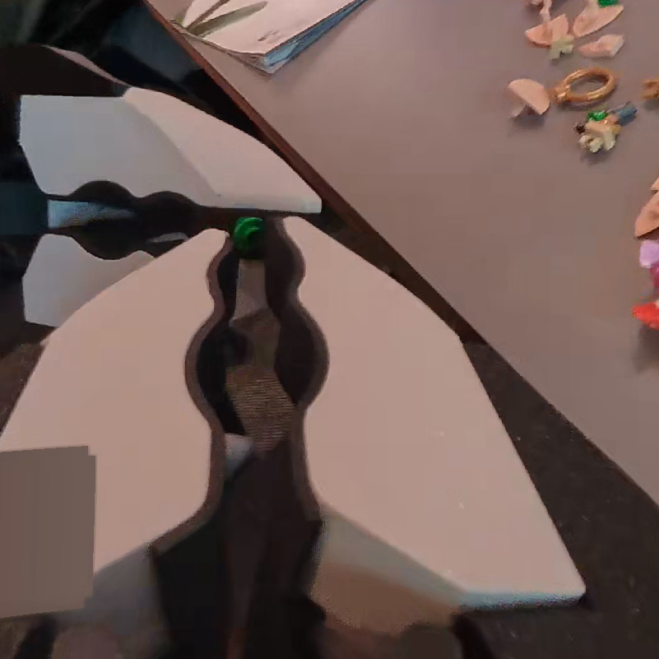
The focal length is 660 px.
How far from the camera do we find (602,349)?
7.19 inches

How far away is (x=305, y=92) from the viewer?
0.34 m

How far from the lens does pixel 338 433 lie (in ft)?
0.27

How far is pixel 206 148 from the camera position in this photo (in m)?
0.15

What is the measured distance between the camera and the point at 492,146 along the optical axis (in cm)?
25.3

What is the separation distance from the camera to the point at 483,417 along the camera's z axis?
0.09 metres

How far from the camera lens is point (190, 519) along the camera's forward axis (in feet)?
0.23

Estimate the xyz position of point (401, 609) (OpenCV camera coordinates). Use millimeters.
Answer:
(6, 27, 69)

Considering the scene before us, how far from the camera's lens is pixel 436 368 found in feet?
0.30

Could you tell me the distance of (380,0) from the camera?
375 mm

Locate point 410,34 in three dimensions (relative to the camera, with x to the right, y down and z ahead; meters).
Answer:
(0.039, -0.151, 0.334)
